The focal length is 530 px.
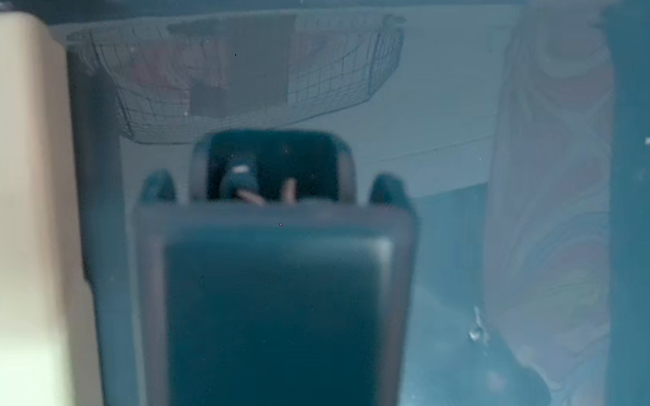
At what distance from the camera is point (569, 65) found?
6.97 inches

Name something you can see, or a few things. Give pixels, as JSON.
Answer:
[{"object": "teal case", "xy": [273, 379]}]

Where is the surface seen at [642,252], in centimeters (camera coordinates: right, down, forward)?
(10.0, 1.5, 18.7)

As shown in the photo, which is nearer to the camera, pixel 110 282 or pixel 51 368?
pixel 51 368

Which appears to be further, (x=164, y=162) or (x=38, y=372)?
(x=164, y=162)

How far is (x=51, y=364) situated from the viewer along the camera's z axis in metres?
0.130

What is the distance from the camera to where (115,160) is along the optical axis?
156 millimetres

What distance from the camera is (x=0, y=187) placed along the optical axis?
0.124 meters

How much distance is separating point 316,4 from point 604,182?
0.346 ft

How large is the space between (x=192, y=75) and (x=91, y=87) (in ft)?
0.100

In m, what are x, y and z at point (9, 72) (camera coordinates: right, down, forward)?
(-0.077, -0.030, 0.121)

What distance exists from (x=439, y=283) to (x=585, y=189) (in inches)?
2.11

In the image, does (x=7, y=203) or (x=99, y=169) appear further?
(x=99, y=169)

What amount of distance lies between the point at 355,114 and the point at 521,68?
0.053 meters

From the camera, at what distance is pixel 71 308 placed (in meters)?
0.135

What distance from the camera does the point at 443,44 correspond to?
0.557ft

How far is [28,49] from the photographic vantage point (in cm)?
12.2

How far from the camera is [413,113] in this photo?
170mm
